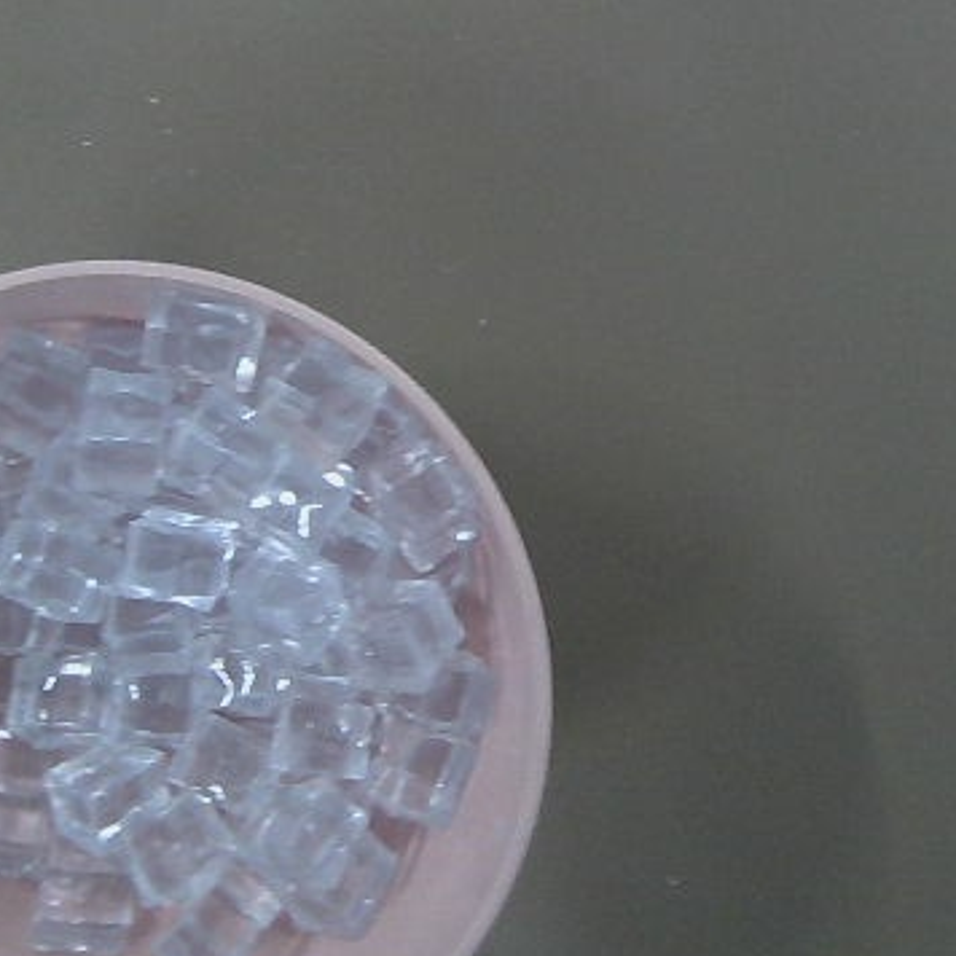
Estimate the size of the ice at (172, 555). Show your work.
Real span ≈ 2.6 cm
Opposite edges: (127, 547), (227, 566)
Span in the image = √((227 - 127)² + (566 - 547)²) = 102 px
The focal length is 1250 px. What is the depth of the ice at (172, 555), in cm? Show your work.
Depth = focal length × real span / span in the image = 1250 × 2.6 / 102 = 31.9 cm
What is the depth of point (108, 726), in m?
0.334
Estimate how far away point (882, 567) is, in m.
0.380
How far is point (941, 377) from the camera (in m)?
0.380
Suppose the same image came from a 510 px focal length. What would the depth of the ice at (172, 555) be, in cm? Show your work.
Depth = focal length × real span / span in the image = 510 × 2.6 / 102 = 13.0 cm
